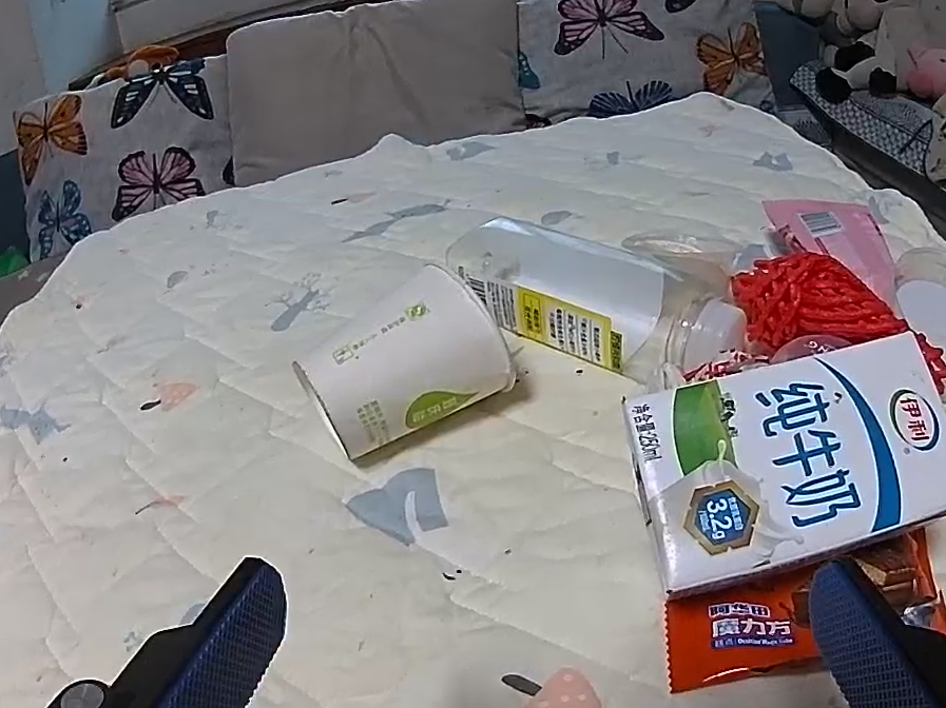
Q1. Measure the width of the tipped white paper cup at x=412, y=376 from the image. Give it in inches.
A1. 2.4in

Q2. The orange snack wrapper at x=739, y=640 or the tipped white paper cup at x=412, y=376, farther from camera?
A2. the tipped white paper cup

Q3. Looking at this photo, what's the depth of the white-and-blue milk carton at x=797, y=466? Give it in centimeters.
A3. 18.9cm

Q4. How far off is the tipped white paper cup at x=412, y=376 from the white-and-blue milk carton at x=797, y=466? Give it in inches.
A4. 6.4in

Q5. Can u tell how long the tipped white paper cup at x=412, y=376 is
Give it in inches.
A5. 3.3in

